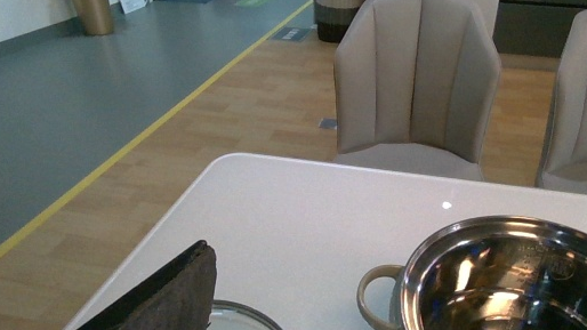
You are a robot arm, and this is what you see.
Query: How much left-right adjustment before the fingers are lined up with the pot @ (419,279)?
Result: Right by 45 mm
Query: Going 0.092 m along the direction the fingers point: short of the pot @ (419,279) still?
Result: Yep
